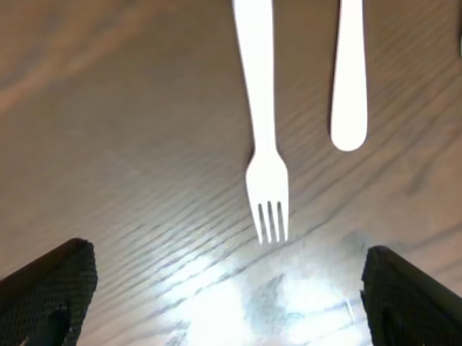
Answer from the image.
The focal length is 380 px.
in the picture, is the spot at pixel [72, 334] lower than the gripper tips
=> Yes.
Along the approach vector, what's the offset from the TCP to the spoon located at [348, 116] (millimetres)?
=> 145 millimetres.
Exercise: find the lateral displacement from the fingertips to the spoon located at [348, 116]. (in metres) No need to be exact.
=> Right 0.07 metres.
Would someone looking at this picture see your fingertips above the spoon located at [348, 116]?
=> No.
